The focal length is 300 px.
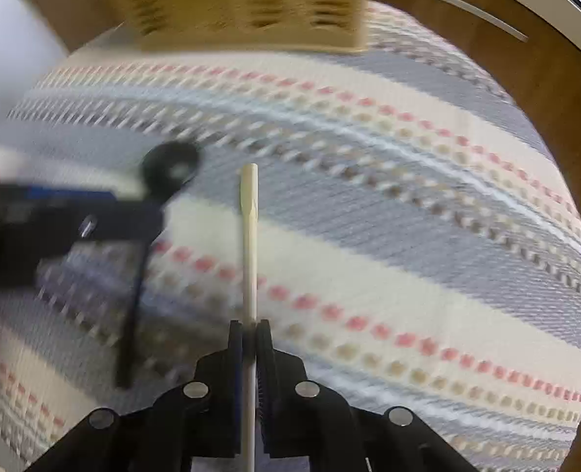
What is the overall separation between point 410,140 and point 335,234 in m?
0.08

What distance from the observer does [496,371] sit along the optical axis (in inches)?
4.82

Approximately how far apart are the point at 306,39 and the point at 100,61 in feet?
0.61

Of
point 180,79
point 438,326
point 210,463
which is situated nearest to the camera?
point 210,463

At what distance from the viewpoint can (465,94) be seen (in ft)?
0.58

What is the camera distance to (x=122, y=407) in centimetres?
11.7

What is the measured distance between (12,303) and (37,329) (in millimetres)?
35

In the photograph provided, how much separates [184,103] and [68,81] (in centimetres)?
14.9

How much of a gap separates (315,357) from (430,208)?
0.318ft

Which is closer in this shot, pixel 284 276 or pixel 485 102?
pixel 284 276

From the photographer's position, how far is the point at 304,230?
0.15 meters

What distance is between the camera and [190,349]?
0.13 meters

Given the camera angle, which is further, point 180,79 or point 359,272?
point 180,79

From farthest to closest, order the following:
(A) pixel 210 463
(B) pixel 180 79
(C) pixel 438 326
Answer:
(B) pixel 180 79 > (C) pixel 438 326 > (A) pixel 210 463

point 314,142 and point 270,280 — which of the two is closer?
point 270,280

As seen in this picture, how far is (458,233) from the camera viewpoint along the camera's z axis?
0.478 feet

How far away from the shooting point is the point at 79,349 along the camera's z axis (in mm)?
125

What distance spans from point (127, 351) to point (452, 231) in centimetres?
18.0

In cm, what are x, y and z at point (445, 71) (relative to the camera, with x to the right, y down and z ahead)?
(12.4, -12.7, 18.5)

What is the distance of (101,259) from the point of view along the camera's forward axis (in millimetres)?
142

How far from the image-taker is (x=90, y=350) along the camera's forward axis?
0.13 meters

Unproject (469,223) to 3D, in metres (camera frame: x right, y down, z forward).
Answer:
(0.101, -0.009, 0.147)

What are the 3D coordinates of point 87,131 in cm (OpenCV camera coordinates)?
(-14.4, -8.0, 17.3)
